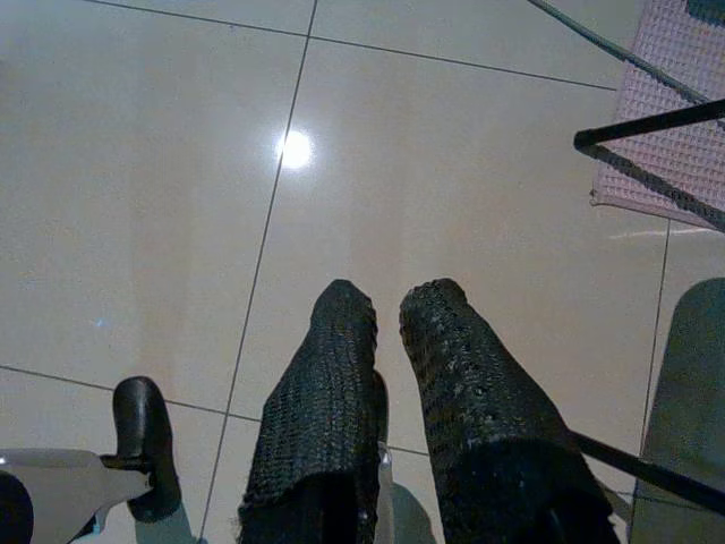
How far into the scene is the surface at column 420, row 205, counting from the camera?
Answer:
0.666 m from the camera.
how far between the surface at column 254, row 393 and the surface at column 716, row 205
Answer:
About 0.713 m.
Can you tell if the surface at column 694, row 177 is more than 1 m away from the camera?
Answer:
No.
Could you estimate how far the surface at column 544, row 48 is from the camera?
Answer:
I'd estimate 0.696 m.
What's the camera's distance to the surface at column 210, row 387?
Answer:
0.639 m from the camera.
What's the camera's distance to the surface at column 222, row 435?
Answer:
I'd estimate 0.622 m.
